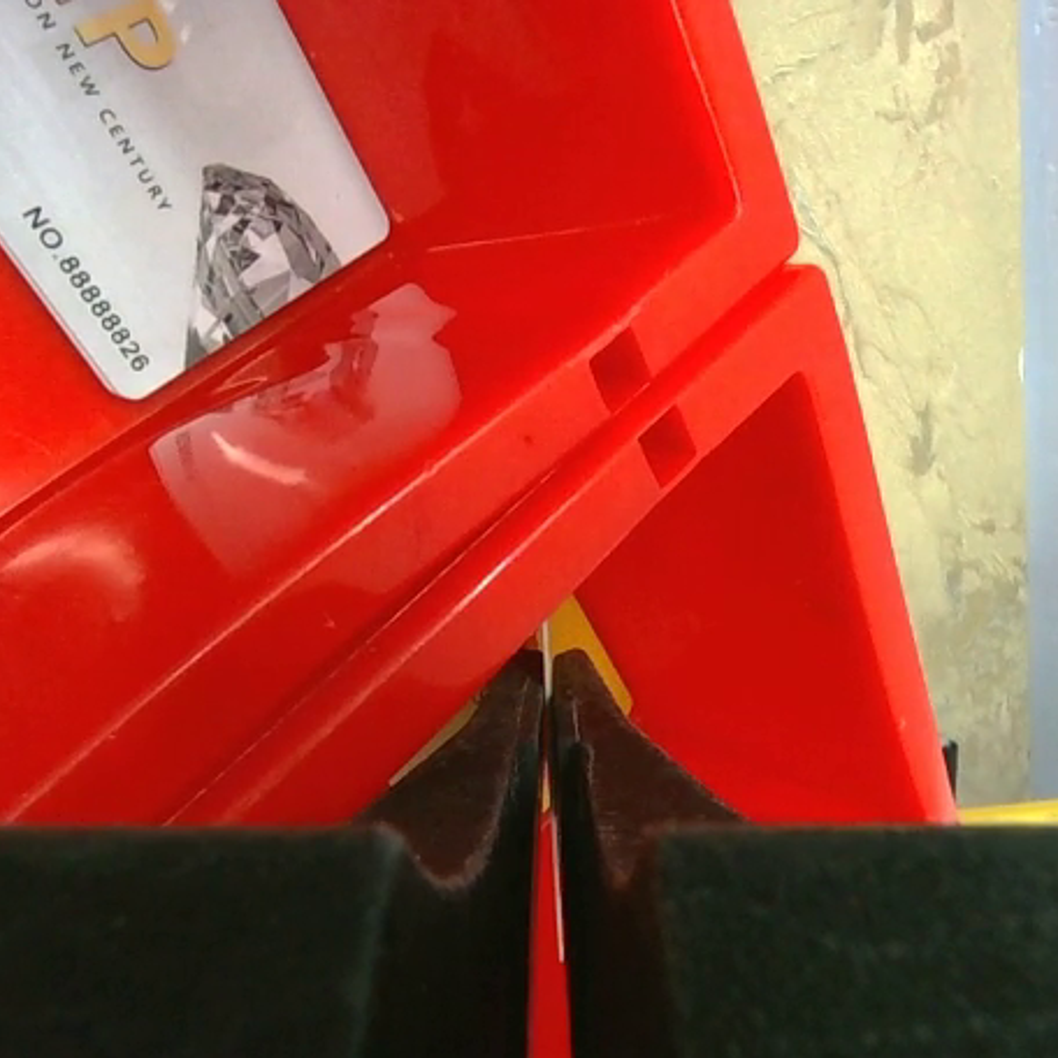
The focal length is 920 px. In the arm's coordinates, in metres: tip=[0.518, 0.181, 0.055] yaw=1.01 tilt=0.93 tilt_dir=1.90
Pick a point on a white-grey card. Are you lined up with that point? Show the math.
White-grey card: at (154, 156)
Going straight down, the gripper lands at: (455, 631)
Offset right in the picture: about -0.046 m
Offset up in the picture: about 0.077 m
Picture right, in the arm's axes = (cos(yaw), sin(yaw)) = (cos(1.01), sin(1.01)) = (0.532, 0.847)
Picture up, in the arm's axes = (-sin(yaw), cos(yaw)) = (-0.847, 0.532)
Move = offset right * picture right + offset up * picture up = -0.046 * (0.532, 0.847) + 0.077 * (-0.847, 0.532) = (-0.090, 0.002) m
Goal = tip + move = (0.518, 0.181) + (-0.090, 0.002) = (0.428, 0.183) m
Length of the move = sqrt((-0.090)^2 + 0.002^2) = 0.090 m
Lined up (within 0.02 m)? 0.090 >= 0.02, so no
